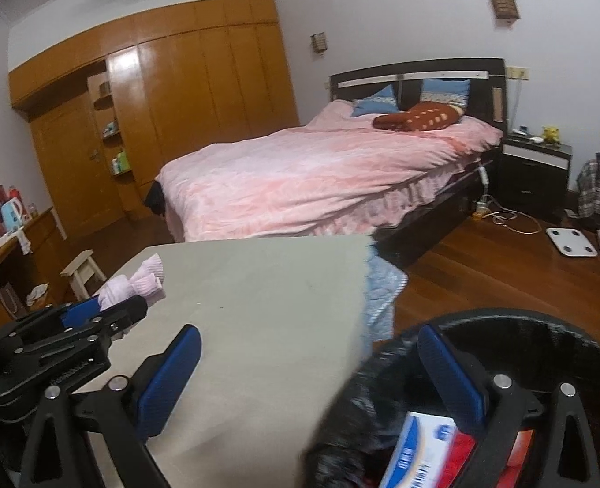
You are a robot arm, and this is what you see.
Q: How far away does the spot at pixel [276, 200] sit from the point where this was shot?
A: 79.3 cm
Q: Estimate how far from the lens the white-and-blue alcohol pad box is. If something is missing from the image, reply 'not visible'.
A: 19.1 cm
Q: distance the spot at pixel [396, 415] and the spot at pixel [208, 183]
A: 86.4 cm
